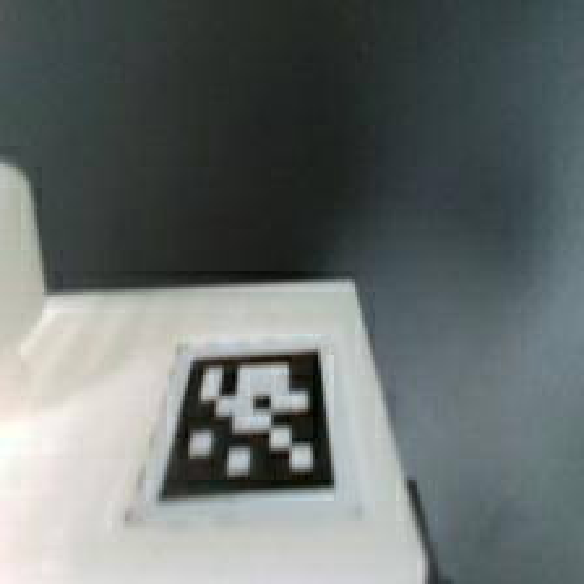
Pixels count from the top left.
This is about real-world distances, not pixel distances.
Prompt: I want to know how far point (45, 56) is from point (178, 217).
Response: The distance is about 37 mm.

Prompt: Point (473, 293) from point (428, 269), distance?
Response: My estimate is 12 mm.

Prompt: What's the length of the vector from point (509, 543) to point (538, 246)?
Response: It's about 50 mm.

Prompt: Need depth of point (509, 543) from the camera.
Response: It's 117 mm away.

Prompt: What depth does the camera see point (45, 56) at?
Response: Maybe 98 mm.

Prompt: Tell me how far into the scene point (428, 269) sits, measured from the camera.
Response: About 104 mm.

